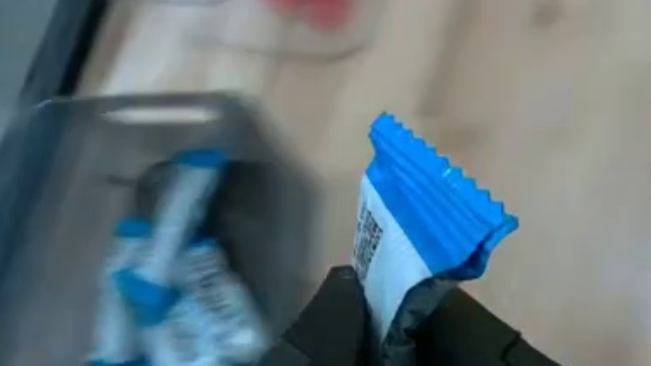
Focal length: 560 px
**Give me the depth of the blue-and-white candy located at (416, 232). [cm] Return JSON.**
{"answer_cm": 8.6}

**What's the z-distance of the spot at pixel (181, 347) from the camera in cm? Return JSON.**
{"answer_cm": 28.3}

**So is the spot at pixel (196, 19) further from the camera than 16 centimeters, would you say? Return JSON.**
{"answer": true}

